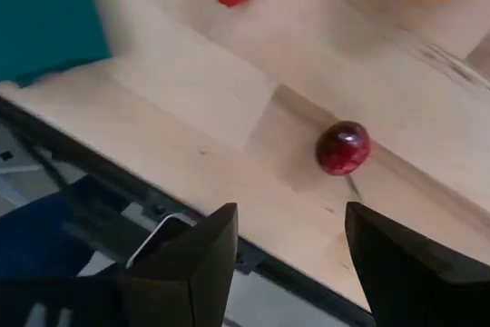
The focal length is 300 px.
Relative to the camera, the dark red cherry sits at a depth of 12 cm.
